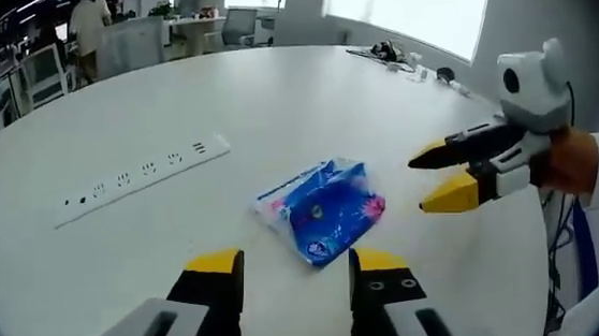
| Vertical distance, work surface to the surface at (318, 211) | 0.6 in. |
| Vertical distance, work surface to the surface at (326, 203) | 0.7 in. |
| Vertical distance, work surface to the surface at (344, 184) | 0.9 in. |
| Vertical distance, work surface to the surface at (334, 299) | 0.0 in. |
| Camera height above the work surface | 7.9 in. |
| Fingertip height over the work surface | 3.4 in. |
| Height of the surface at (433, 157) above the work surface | 3.7 in. |
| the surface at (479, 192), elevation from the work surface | 4.8 in. |
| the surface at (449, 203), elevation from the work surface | 4.0 in. |
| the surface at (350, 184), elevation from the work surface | 0.8 in. |
